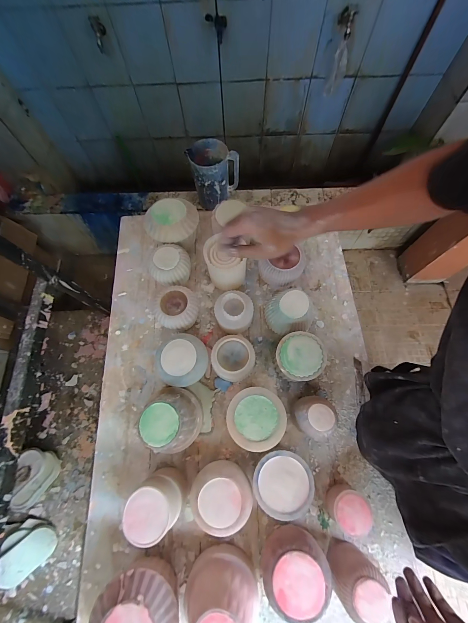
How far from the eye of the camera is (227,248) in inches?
16.92

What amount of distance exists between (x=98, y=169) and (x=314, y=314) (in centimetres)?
155.7

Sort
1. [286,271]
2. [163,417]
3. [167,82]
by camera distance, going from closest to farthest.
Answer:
[163,417] < [286,271] < [167,82]

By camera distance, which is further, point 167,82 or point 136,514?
point 167,82

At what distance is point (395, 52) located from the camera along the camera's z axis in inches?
41.99

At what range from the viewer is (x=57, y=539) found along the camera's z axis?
0.810 m

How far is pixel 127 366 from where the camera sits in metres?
0.581

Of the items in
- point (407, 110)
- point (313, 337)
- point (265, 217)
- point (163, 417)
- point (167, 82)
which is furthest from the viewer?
point (407, 110)

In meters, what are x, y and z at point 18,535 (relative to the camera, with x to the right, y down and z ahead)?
(-0.667, 0.694, 0.794)

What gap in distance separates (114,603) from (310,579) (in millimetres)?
286

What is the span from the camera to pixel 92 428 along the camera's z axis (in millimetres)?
928

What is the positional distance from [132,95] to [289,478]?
157.4cm

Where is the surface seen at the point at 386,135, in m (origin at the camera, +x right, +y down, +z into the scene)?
(0.810, -0.934, 1.358)

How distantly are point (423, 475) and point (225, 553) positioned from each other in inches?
13.50

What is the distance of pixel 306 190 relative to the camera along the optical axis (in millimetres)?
1224

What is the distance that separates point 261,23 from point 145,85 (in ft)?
1.749

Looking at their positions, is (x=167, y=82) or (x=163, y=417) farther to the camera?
(x=167, y=82)

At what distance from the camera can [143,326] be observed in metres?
0.612

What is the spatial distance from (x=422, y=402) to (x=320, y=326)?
260 millimetres

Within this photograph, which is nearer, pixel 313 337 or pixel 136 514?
pixel 136 514

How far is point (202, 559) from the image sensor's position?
43.9cm

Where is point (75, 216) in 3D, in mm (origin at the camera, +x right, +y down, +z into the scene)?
(-761, -458, 1231)

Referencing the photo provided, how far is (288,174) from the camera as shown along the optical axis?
158.9cm
